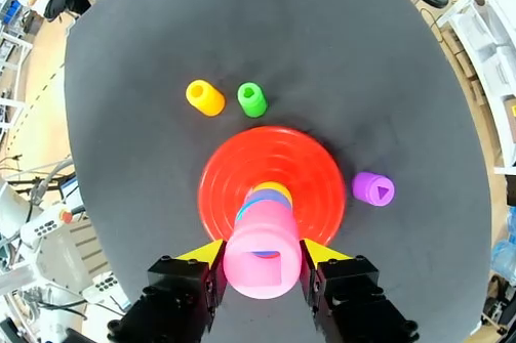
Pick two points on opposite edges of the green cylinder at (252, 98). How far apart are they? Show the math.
Physical size ≈ 2.5 cm
Edges: (240, 105), (262, 94)
Size in the image = √((262 - 240)² + (105 - 94)²) = 25 px
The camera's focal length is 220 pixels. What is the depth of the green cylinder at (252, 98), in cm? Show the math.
Depth = focal length · physical size / size in the image = 220 · 2.5 / 25 = 22.0 cm
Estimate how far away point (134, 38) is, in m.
0.267
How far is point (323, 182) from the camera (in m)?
0.233
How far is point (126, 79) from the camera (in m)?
0.267
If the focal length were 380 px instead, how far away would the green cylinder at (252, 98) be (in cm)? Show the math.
Depth = focal length · physical size / size in the image = 380 · 2.5 / 25 = 38.0 cm
